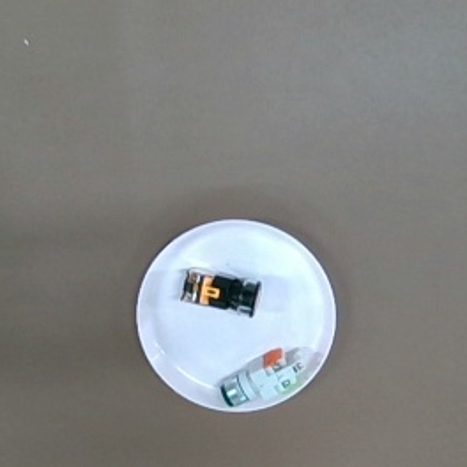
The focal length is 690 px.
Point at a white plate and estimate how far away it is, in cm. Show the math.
Position in the image: (195, 344)
Edge pixels: (168, 384), (304, 247)
Apparent size = √((304 - 168)² + (384 - 247)²) = 193 px
Actual size ≈ 18.3 cm
Depth = focal length × actual size / apparent size = 690 × 18.3 / 193 = 65.4 cm
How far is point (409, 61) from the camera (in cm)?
60.1
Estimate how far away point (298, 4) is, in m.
0.59
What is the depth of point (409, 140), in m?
0.62
